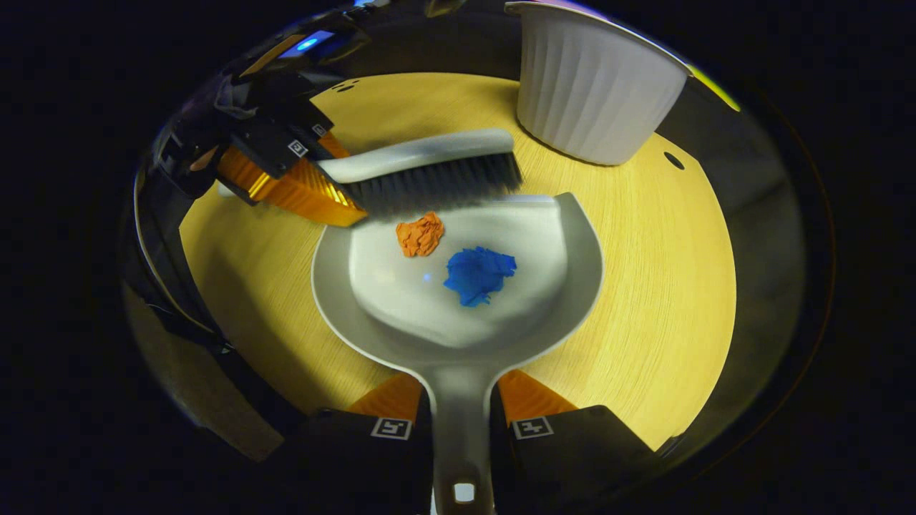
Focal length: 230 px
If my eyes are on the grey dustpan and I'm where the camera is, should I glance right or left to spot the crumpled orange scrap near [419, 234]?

left

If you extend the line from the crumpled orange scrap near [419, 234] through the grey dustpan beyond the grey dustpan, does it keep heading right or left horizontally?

right

